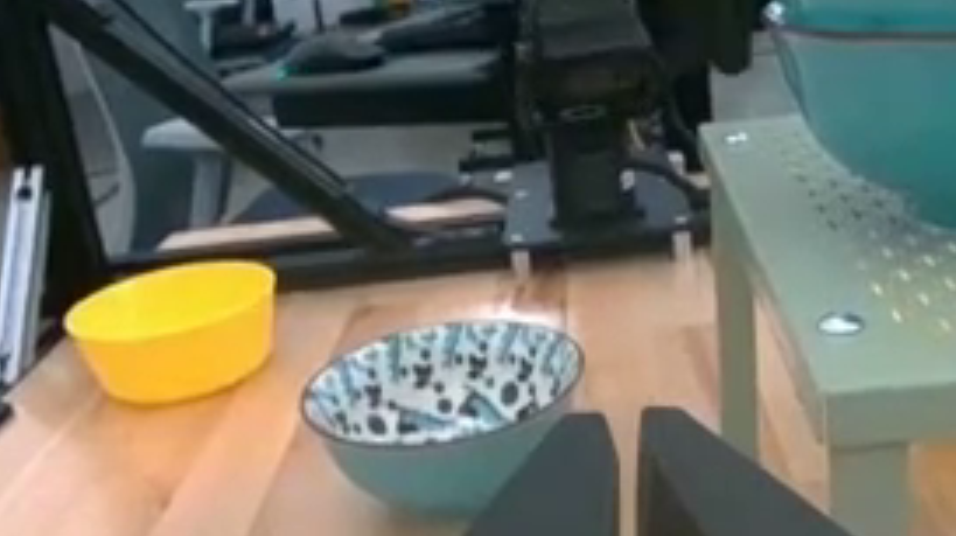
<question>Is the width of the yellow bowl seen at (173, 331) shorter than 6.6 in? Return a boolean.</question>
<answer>True</answer>
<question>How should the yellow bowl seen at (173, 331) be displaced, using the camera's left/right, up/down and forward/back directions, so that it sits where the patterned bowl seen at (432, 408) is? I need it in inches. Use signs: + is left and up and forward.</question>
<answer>[-5.7, -1.2, -3.4]</answer>
